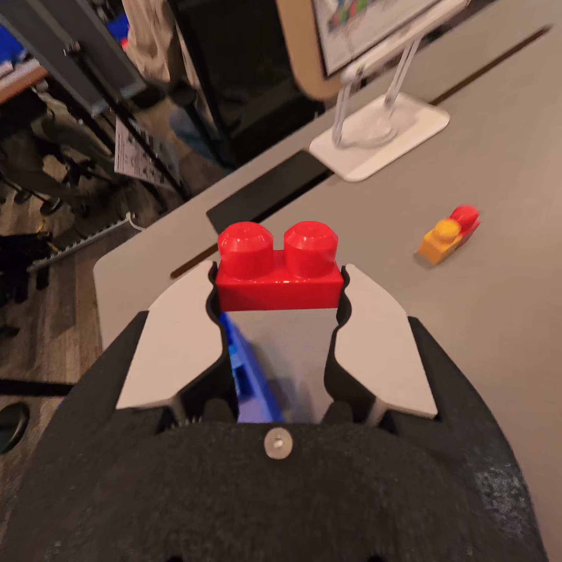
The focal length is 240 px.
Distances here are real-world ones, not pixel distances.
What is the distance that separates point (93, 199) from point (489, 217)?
272.0 centimetres

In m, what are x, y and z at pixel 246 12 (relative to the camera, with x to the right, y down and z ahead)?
(-0.107, -0.825, 0.724)

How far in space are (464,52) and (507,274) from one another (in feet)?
1.80

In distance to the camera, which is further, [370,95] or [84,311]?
[84,311]

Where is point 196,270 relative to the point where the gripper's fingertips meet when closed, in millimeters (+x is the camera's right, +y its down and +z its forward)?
(-40, 5, -31)

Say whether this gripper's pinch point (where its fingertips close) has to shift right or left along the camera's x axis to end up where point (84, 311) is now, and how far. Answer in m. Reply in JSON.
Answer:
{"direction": "left", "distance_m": 1.260}

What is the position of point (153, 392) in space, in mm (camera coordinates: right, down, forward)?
(-34, 29, 62)

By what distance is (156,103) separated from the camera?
106.24 inches

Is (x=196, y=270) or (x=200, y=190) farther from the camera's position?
(x=200, y=190)

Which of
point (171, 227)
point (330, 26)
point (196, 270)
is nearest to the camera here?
point (196, 270)

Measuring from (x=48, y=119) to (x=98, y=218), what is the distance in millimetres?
679

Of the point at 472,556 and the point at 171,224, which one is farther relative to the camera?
the point at 171,224

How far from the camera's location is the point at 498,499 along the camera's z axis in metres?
0.05

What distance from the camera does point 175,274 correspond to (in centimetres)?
44.7

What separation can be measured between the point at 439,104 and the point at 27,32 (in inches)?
42.87

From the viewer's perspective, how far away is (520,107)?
41.1cm

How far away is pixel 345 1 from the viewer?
0.879 feet

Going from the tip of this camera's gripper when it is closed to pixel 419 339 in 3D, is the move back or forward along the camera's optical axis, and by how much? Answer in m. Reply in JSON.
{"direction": "back", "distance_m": 0.064}

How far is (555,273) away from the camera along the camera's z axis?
286 mm

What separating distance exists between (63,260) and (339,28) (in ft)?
7.68

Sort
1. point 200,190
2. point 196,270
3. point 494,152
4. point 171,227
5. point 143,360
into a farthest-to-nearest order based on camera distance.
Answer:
point 200,190
point 171,227
point 494,152
point 196,270
point 143,360

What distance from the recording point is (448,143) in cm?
41.8

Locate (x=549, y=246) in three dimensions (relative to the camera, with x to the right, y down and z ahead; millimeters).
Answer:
(343, -45, 301)

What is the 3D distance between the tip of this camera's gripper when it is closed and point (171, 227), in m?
0.45

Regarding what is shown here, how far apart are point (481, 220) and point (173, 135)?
266.9 centimetres

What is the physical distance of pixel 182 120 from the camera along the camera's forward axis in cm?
124.4

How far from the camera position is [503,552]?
0.126 ft
